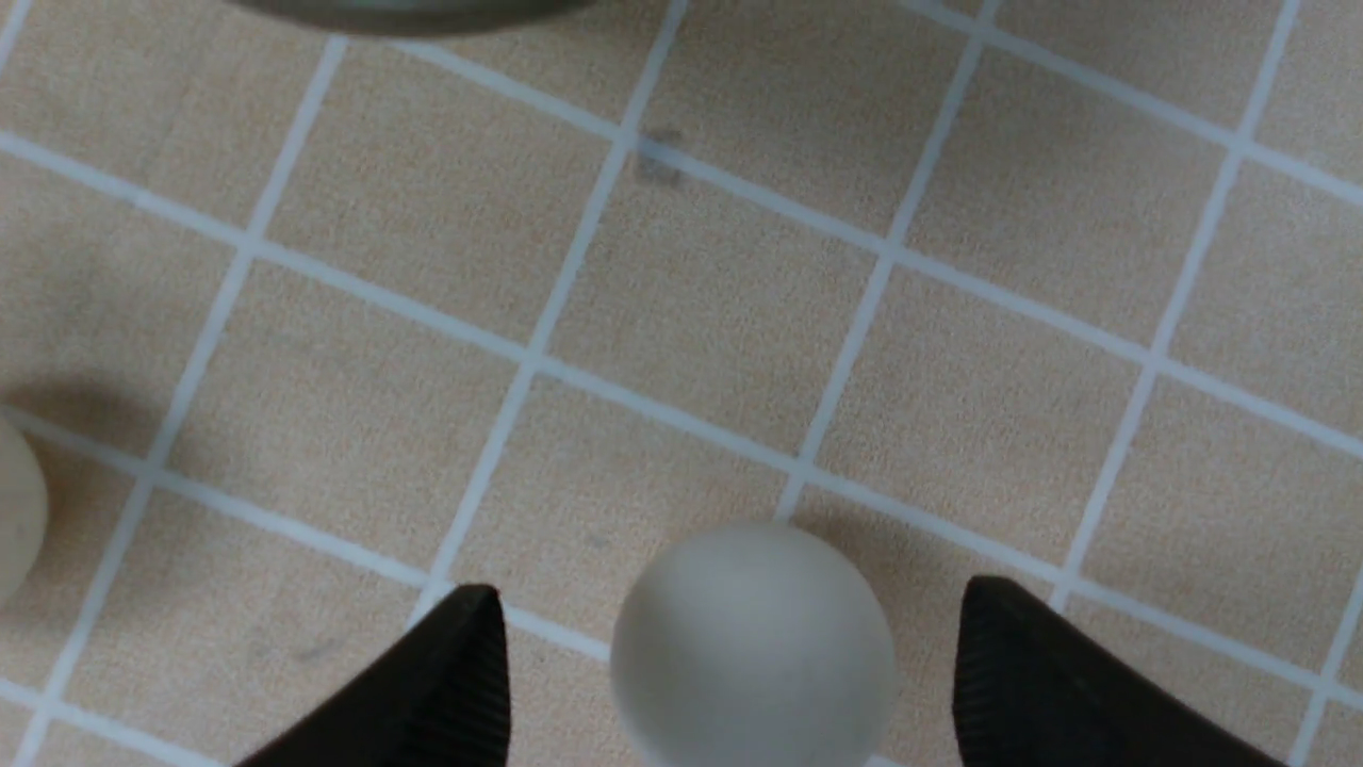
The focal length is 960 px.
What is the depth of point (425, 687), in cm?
9.0
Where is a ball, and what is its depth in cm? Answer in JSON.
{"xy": [754, 680], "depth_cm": 13.0}
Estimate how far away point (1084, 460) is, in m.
0.161
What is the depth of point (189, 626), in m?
0.152
